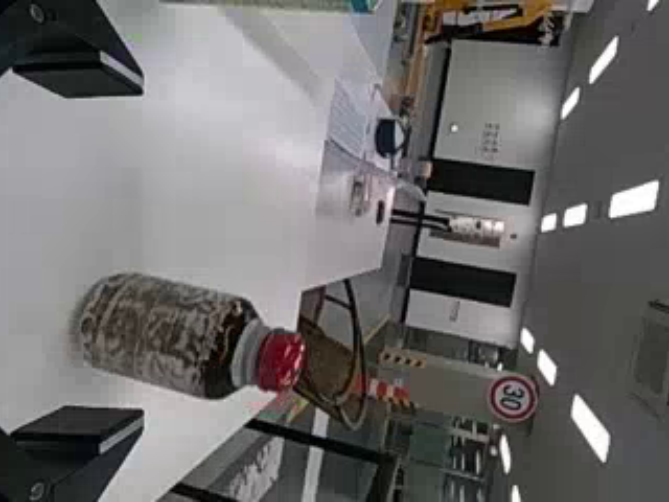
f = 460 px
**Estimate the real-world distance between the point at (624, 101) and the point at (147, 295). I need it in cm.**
Just about 595.0 centimeters.

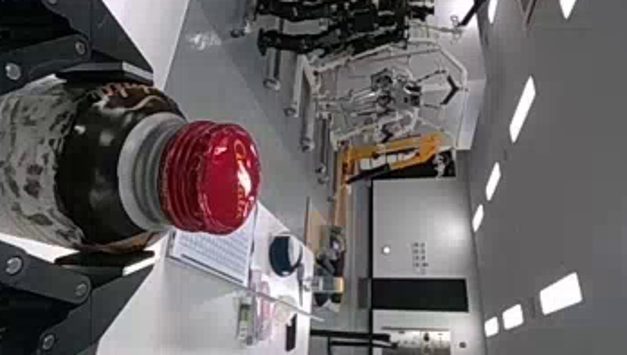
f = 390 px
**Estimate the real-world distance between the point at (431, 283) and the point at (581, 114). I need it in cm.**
Just about 503.9 centimeters.

